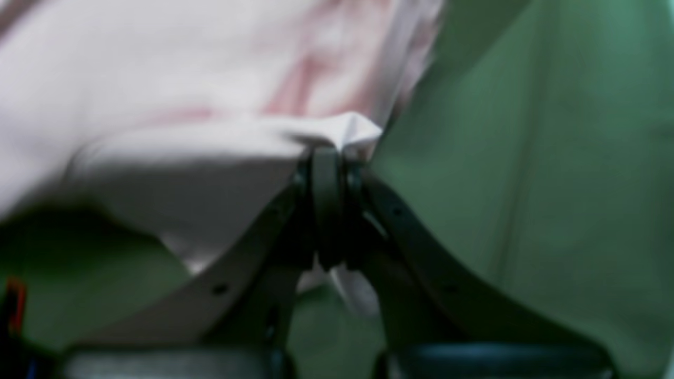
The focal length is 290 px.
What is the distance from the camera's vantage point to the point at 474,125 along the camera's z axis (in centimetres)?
23.6

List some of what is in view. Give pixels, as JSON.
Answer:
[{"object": "pink cloth", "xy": [158, 105]}]

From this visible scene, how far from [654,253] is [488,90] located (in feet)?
0.605

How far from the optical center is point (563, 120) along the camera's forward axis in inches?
9.36

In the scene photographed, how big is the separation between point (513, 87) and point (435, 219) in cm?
13.1

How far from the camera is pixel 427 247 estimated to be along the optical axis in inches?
2.75

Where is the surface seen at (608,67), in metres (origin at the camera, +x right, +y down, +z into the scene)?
(0.232, -0.105, 0.244)

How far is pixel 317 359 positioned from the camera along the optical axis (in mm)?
208

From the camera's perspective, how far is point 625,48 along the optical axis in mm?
246

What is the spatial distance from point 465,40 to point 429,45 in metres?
0.031

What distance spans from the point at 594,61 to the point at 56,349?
1.563 feet

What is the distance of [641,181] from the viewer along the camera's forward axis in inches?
9.19

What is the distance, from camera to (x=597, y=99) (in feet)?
0.789

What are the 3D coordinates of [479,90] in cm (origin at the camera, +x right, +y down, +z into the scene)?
(11.8, -8.3, 24.0)

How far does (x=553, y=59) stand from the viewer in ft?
0.798
